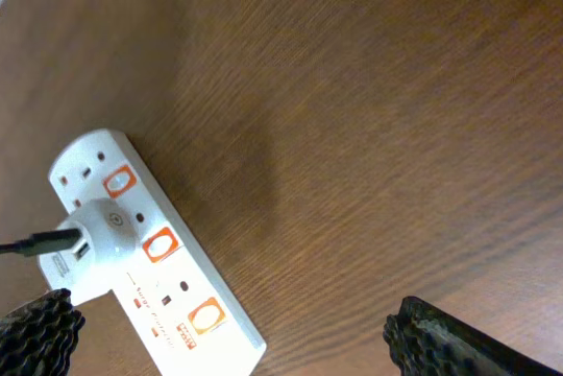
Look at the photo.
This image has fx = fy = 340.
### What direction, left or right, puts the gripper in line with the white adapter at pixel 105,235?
left

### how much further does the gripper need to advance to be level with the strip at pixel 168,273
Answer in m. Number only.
0.105

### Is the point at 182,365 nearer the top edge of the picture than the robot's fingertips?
no

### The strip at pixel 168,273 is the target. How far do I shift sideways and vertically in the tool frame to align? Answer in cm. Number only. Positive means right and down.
[-4.6, 7.2]

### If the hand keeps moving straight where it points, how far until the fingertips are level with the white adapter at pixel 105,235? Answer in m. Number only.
0.098

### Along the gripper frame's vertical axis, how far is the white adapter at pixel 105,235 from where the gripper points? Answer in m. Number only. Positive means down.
0.038

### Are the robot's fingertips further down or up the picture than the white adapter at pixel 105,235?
down

